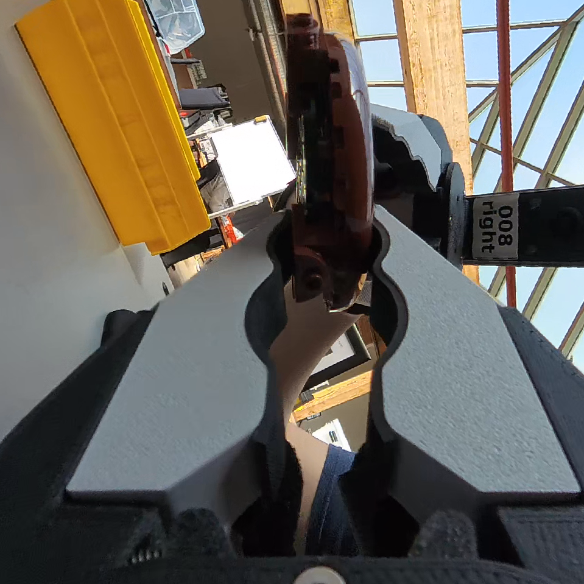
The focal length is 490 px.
### Depth comparison between the surface at (81, 41) and the surface at (426, 192): which is farther?
1) the surface at (426, 192)
2) the surface at (81, 41)
2

### What depth would a depth sensor at the camera report for the surface at (42, 235)?
1) 362 millimetres
2) 574 millimetres
1

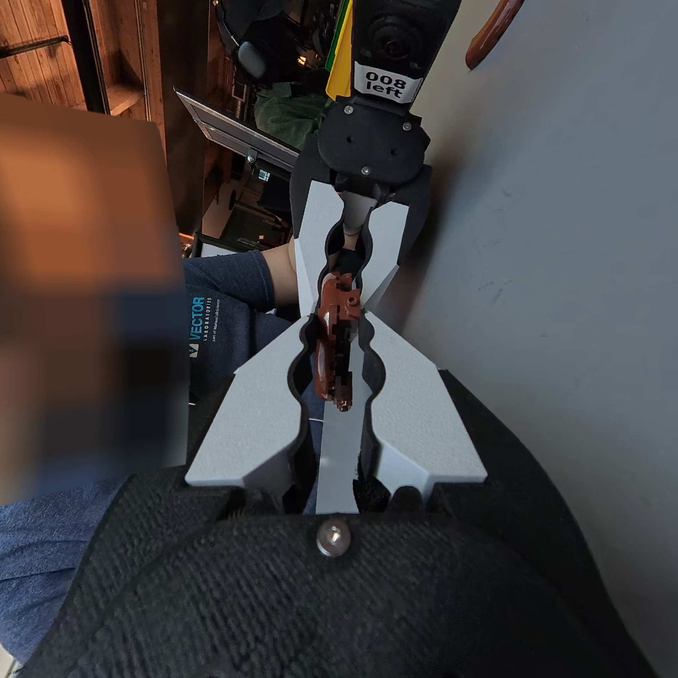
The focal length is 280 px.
### Depth comparison between the surface at (25, 7) and the surface at (8, 630): which is farther?
1) the surface at (8, 630)
2) the surface at (25, 7)
2

### What depth would a depth sensor at the camera report for the surface at (344, 285)?
1) 157 millimetres
2) 271 millimetres
1

